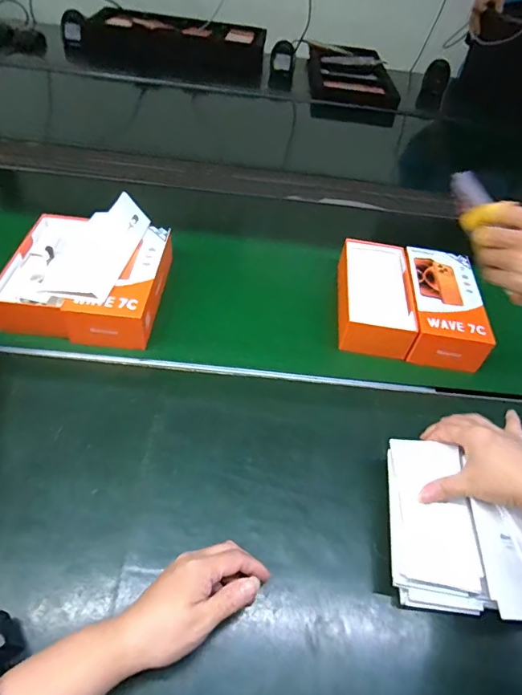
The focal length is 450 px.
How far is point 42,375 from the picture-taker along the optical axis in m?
0.476

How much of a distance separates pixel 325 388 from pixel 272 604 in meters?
0.237

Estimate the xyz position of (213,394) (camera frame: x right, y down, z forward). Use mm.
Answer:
(-54, 53, 508)

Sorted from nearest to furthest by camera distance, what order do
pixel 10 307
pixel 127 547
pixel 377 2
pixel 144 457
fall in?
pixel 127 547 → pixel 144 457 → pixel 10 307 → pixel 377 2

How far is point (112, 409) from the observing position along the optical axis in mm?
470

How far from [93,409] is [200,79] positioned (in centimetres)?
119.7

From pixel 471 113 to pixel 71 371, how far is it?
1.529m

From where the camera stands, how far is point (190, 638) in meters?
0.323

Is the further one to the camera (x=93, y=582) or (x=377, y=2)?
(x=377, y=2)

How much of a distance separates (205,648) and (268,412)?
0.749 ft

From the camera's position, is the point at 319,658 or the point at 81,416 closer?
the point at 319,658

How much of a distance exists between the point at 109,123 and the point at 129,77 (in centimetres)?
13.9

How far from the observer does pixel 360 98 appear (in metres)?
1.155

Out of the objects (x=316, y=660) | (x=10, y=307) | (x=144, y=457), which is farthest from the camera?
(x=10, y=307)

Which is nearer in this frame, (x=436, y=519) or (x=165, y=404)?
(x=436, y=519)

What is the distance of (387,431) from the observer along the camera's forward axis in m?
0.501

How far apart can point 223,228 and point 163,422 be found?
45.7 cm

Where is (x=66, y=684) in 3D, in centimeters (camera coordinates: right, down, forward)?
(-12.8, 22.2, 29.5)

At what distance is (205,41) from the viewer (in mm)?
1254

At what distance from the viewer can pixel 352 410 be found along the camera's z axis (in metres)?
0.519

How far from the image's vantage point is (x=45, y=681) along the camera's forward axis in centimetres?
29.6

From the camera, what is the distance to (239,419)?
1.625 feet

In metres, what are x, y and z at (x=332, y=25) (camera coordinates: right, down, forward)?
(0.210, -0.955, 1.325)
